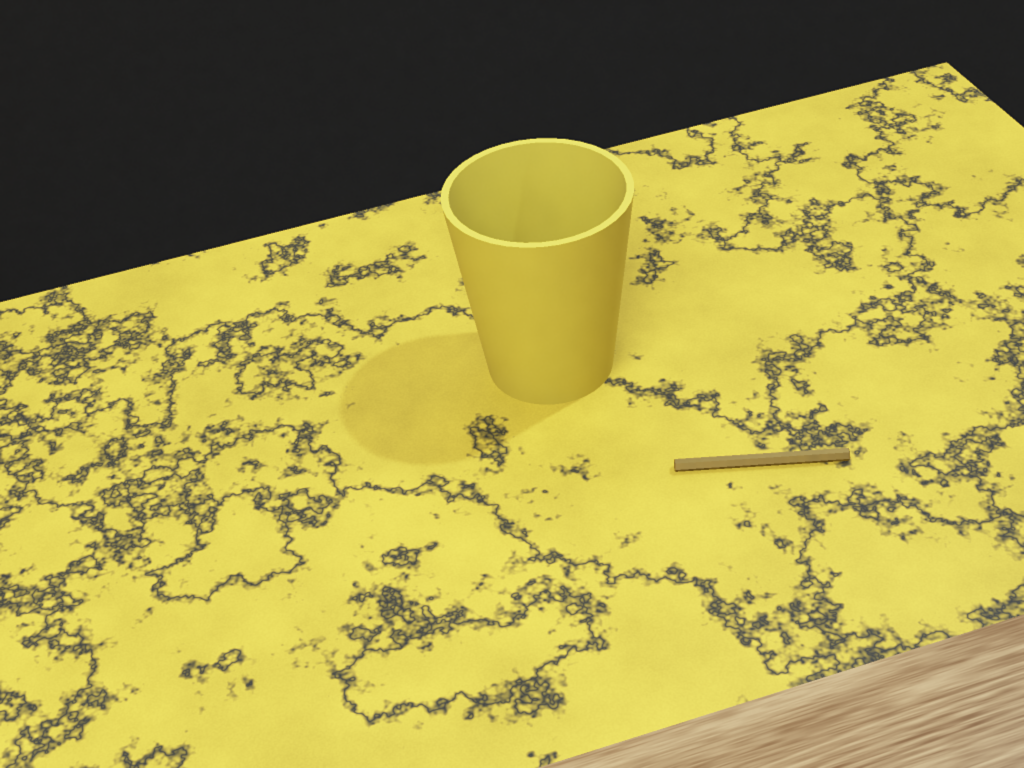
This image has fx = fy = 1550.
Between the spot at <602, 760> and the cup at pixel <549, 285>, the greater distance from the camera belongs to the cup at pixel <549, 285>.
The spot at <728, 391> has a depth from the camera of 63.8 centimetres.
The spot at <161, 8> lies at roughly 300.8 centimetres from the camera.
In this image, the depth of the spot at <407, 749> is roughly 51.5 centimetres.
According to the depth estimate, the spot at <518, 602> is 56.0 centimetres from the camera.
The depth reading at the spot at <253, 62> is 281.5 centimetres.
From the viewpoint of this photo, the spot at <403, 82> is 271.8 centimetres away.
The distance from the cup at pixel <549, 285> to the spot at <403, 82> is 219.4 centimetres.
